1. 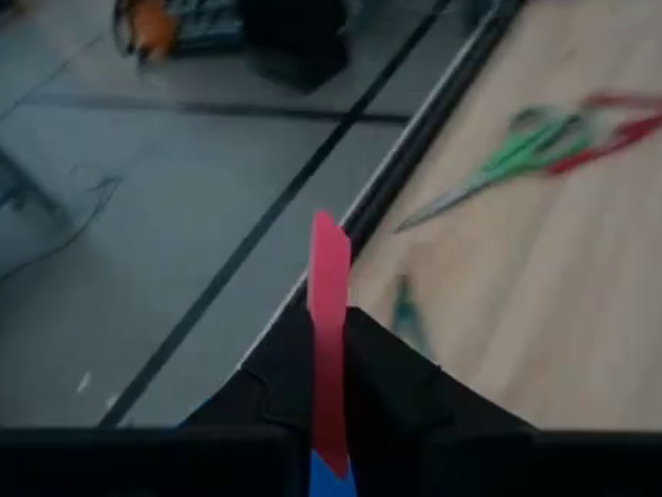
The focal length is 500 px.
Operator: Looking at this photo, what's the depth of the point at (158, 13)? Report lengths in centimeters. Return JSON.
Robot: {"result_cm": 310.9}
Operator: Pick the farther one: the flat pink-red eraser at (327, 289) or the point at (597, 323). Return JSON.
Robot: {"result": "point at (597, 323)"}
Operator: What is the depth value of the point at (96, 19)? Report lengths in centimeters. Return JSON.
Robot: {"result_cm": 423.6}
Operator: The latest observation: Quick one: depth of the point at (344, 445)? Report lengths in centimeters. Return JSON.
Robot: {"result_cm": 9.2}
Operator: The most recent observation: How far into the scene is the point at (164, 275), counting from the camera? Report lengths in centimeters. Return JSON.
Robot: {"result_cm": 189.9}
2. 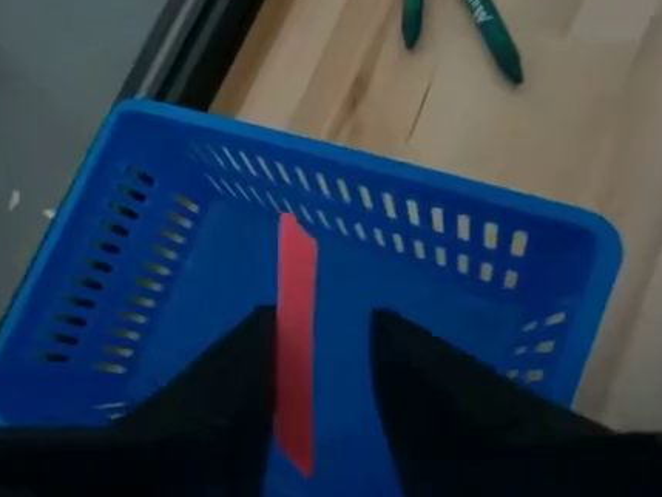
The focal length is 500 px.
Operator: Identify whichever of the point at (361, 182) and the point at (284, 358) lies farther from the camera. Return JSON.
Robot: {"result": "point at (361, 182)"}
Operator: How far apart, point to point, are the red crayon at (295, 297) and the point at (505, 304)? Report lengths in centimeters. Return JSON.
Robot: {"result_cm": 8.6}
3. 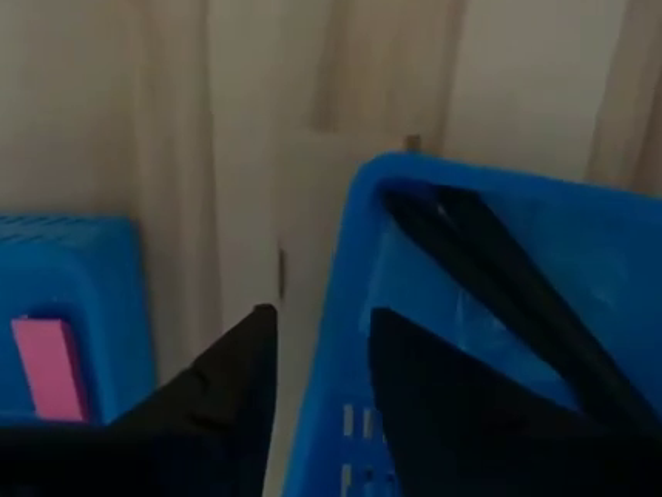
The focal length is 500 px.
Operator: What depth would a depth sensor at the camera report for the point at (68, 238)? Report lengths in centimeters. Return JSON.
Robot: {"result_cm": 12.8}
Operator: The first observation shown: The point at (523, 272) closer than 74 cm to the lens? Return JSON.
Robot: {"result": true}
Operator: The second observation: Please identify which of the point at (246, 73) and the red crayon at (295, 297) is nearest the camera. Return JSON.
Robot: {"result": "red crayon at (295, 297)"}
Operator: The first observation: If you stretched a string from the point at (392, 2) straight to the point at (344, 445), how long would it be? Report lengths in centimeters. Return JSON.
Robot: {"result_cm": 302.9}
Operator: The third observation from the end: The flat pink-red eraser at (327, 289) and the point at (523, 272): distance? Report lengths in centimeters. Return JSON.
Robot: {"result_cm": 31.6}
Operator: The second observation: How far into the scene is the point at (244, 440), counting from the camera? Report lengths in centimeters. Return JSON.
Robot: {"result_cm": 6.5}
